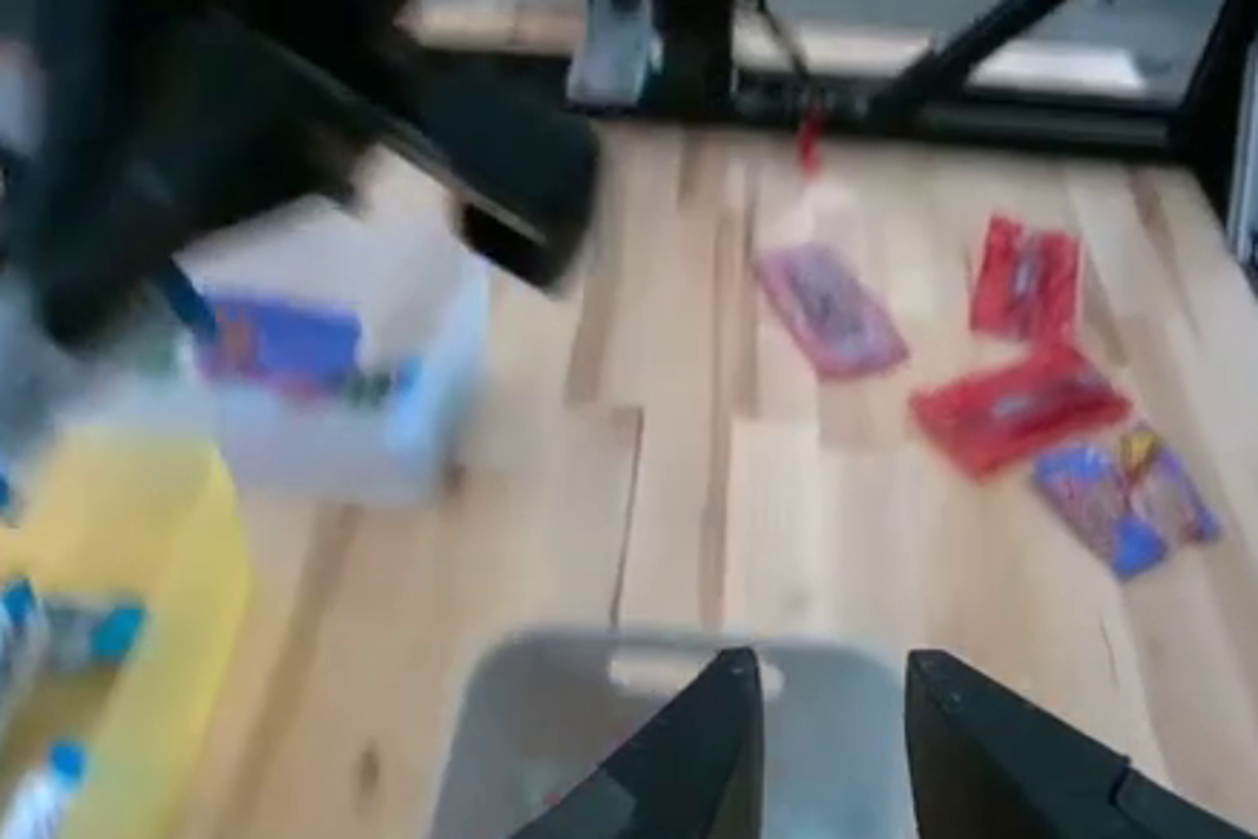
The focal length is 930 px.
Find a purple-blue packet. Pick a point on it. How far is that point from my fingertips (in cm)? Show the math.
Where the fingertips would meet: at (838, 689), depth ≈ 11.0 cm
Purple-blue packet: at (1118, 487), depth ≈ 45.2 cm
Forward = object depth - fingertip depth = 45.2 - 11.0 = 34.2 cm
Right of the fingertips ≈ 16.8 cm
Down from the fingertips ≈ -3.8 cm
Straight-line distance = √(forward² + right² + down²) = √(34.2² + 16.8² + (-3.8)²) = 38.3 cm
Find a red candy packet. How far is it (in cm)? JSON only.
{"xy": [1009, 412], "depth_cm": 48.3}
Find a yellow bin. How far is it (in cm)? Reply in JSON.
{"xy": [127, 530], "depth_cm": 38.1}
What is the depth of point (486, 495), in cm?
42.9
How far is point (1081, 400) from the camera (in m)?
0.490
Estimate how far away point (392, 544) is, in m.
0.407
